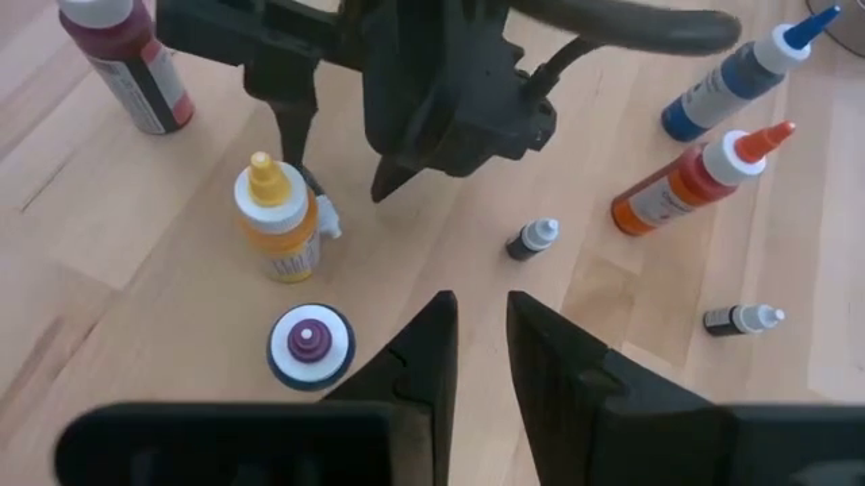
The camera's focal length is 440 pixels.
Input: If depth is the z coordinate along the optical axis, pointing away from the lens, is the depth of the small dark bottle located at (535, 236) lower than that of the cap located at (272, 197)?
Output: no
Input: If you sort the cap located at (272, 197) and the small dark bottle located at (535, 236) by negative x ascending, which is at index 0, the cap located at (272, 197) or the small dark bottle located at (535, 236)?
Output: the small dark bottle
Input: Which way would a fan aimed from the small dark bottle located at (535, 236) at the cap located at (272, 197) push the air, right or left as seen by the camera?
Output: left
